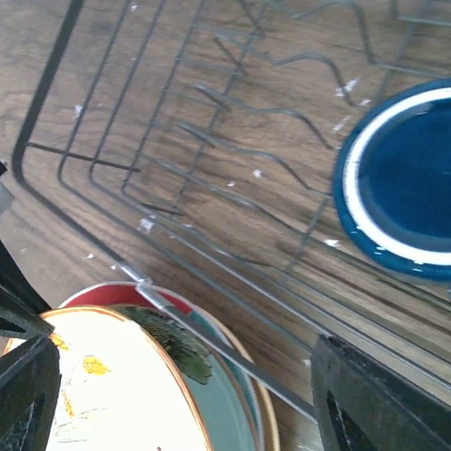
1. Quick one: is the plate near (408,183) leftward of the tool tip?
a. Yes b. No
b
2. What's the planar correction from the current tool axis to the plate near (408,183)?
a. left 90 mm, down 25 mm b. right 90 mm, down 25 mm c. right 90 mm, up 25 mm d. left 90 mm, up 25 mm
c
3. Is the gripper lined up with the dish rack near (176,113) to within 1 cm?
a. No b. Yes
a
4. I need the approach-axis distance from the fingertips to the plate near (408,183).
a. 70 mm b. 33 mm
a
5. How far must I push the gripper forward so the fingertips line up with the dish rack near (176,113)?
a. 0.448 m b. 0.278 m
b
